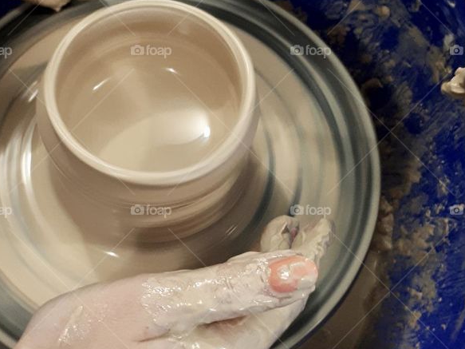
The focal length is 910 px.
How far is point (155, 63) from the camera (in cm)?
51.8
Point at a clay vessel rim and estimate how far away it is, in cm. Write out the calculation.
Location: (180, 173)
Edge pixels: (41, 89), (254, 105)
Span in pixels = √((254 - 41)² + (105 - 89)²) = 214 px
Physical span ≈ 10.6 cm
Depth = focal length · physical span / span in pixels = 910 · 10.6 / 214 = 45.1 cm
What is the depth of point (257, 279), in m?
0.359
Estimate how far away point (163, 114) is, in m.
0.520
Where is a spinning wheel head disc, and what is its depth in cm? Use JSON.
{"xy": [46, 232], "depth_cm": 50.4}
